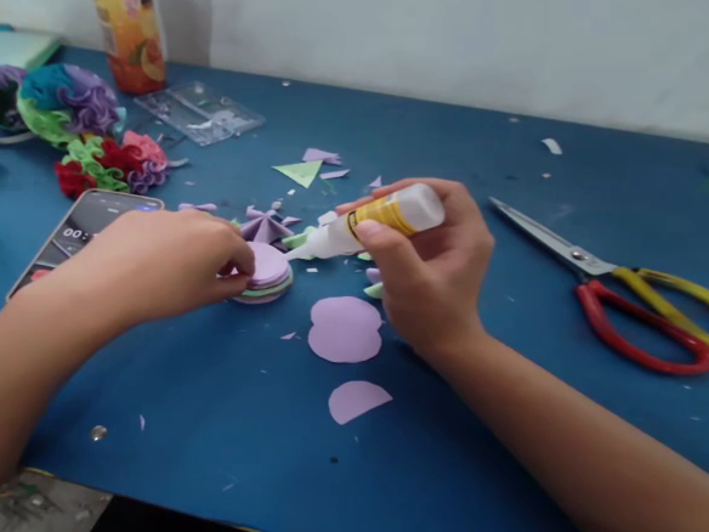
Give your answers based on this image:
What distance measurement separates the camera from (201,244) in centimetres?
18.2

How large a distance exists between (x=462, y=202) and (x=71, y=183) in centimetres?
30.4

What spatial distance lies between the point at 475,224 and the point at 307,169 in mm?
227

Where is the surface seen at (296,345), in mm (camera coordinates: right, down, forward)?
(-39, 75, 270)

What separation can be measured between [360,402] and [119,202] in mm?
283

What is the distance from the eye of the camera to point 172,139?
397 mm

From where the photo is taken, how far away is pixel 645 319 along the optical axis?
1.207 feet

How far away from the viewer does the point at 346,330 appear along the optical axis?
0.287 meters

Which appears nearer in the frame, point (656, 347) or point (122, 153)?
point (122, 153)

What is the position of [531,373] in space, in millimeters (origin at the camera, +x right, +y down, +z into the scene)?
(89, 76, 228)

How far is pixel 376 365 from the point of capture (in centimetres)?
27.7

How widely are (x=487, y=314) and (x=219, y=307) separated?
208mm

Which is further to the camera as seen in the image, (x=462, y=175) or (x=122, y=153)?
(x=462, y=175)

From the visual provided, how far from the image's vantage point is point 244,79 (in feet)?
1.667

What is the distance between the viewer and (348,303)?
30.4cm

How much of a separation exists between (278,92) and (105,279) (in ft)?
1.444

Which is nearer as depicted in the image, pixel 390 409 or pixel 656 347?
pixel 390 409

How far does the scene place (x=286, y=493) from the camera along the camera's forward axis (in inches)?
7.77

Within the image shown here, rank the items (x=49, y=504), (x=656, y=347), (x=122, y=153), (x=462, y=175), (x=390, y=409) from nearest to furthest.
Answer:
(x=390, y=409), (x=122, y=153), (x=656, y=347), (x=462, y=175), (x=49, y=504)

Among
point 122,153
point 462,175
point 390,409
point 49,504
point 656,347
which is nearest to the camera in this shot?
point 390,409

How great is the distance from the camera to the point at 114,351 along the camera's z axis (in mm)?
225

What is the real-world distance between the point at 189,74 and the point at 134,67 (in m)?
0.091

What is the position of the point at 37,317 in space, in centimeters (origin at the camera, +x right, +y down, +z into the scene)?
(-13.9, 2.8, 13.8)
